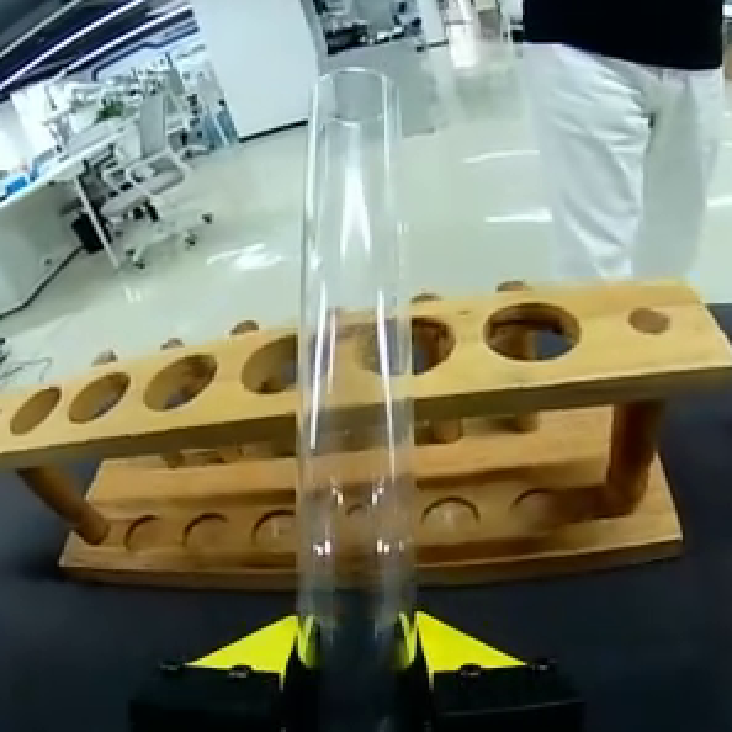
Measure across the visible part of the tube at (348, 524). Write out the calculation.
Physical size ≈ 2.0 cm
Edge pixels: (299, 524), (412, 524)
Size in pixels = 412 - 299 = 113 px
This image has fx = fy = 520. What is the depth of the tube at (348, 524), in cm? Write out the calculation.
Distance from the camera = focal length × physical size / size in pixels = 520 × 2.0 / 113 = 9.2 cm
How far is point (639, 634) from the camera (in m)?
0.13
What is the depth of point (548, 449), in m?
0.18
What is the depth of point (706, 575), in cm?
14.0
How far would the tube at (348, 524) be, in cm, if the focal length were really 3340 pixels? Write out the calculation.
Distance from the camera = focal length × physical size / size in pixels = 3340 × 2.0 / 113 = 59.1 cm
